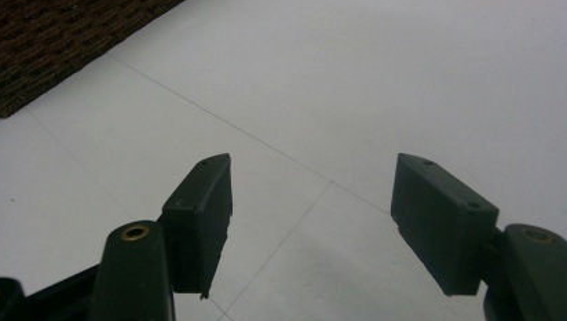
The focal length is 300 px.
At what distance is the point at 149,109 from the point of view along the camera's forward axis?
0.249 meters

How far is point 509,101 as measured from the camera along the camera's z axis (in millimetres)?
193

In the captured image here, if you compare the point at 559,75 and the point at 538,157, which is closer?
the point at 538,157

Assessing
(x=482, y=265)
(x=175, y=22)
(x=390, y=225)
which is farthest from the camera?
(x=175, y=22)

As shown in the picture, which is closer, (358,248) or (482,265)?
(482,265)

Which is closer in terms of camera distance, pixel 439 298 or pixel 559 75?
pixel 439 298

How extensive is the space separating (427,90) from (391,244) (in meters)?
0.119

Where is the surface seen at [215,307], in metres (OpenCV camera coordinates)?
(-0.034, 0.074, 0.149)

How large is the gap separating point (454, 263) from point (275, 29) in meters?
0.268

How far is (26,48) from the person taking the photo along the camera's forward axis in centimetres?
26.6

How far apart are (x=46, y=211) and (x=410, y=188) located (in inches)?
9.19

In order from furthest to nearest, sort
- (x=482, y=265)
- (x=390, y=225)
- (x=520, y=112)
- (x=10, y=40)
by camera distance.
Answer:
1. (x=10, y=40)
2. (x=520, y=112)
3. (x=390, y=225)
4. (x=482, y=265)

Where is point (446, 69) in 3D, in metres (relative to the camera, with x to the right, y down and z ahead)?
(0.120, -0.067, 0.219)

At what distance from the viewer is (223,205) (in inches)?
3.50

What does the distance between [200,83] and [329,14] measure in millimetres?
141

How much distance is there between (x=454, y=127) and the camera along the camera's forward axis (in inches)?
7.39

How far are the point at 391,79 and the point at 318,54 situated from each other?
6.7 cm

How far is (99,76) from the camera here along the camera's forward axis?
0.290 meters

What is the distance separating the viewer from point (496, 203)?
15.6cm

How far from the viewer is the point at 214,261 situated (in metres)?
0.079

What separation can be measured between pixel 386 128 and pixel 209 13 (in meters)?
0.243

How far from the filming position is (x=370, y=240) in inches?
6.13

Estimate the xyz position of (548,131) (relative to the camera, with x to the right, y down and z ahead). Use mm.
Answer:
(157, -17, 175)
